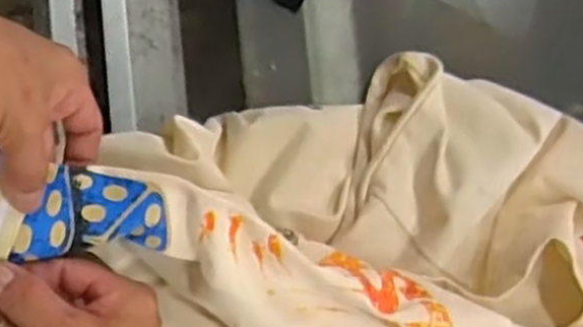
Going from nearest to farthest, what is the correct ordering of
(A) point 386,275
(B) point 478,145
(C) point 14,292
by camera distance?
(C) point 14,292 < (A) point 386,275 < (B) point 478,145

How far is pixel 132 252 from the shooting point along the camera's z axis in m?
0.499

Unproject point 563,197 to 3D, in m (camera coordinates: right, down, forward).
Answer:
(0.188, 0.024, 0.558)

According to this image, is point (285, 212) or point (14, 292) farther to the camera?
point (285, 212)

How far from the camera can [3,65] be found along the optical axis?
374mm

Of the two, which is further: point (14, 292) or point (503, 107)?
point (503, 107)

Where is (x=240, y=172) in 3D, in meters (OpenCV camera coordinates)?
(-0.034, 0.006, 0.555)

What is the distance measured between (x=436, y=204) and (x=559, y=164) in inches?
3.70

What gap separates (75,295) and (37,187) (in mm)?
62

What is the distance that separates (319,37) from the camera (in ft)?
1.941

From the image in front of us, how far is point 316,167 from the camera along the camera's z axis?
0.557 m

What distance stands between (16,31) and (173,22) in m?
0.193

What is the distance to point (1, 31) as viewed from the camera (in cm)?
37.8

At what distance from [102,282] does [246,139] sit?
0.517 ft

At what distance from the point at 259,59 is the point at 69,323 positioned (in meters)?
0.244

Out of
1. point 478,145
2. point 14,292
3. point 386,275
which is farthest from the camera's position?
point 478,145

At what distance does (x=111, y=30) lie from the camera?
21.11 inches

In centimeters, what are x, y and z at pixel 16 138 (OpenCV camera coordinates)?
(-12.8, -1.1, 39.1)

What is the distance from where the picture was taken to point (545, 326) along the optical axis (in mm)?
571

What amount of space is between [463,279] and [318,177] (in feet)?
0.410

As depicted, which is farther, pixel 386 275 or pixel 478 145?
pixel 478 145

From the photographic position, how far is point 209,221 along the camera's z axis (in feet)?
1.456

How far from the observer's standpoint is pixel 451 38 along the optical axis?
60.5 cm
